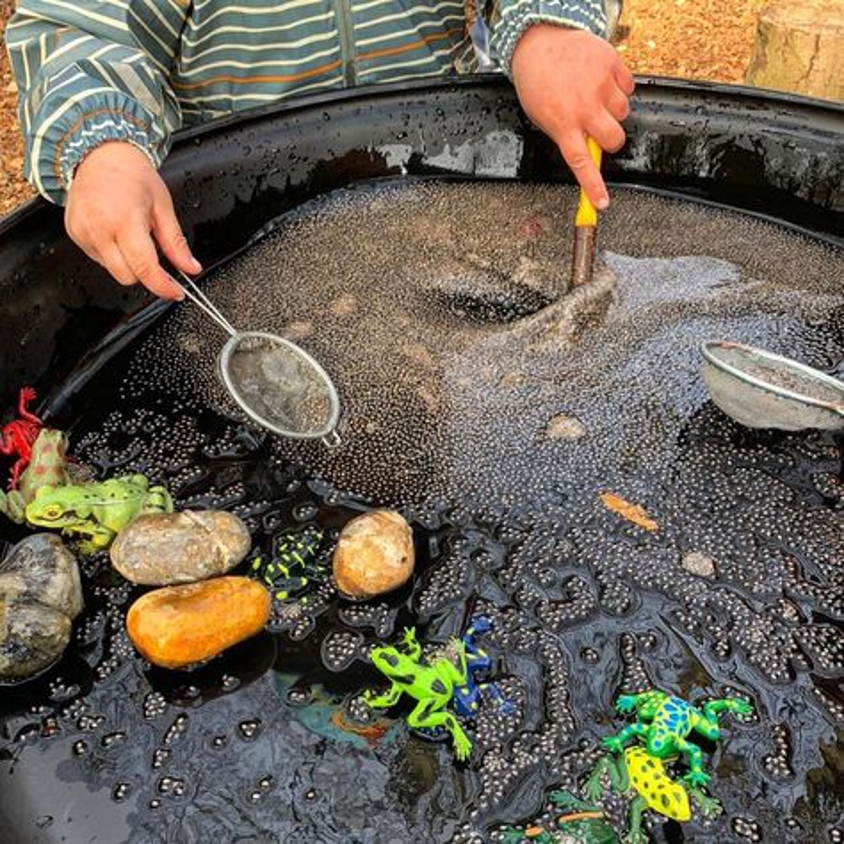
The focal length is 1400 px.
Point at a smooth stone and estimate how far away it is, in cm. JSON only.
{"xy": [196, 620], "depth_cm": 73.4}
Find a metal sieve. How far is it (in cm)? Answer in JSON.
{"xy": [273, 380], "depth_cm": 88.1}
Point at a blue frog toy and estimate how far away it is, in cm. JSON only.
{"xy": [478, 668], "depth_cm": 73.7}
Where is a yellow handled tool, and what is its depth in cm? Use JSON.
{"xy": [584, 228], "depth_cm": 92.7}
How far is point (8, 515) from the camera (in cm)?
80.1
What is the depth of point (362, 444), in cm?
85.6
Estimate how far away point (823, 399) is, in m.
0.827
